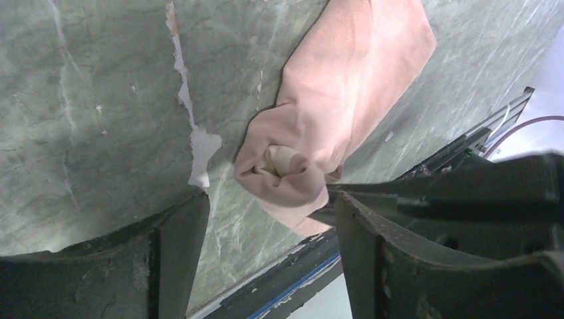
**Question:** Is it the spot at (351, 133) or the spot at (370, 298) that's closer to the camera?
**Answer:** the spot at (370, 298)

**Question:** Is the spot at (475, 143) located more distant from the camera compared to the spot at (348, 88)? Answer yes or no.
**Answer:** yes

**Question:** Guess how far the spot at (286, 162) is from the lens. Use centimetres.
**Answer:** 15.2 centimetres

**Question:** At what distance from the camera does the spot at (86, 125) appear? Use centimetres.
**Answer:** 10.0 centimetres

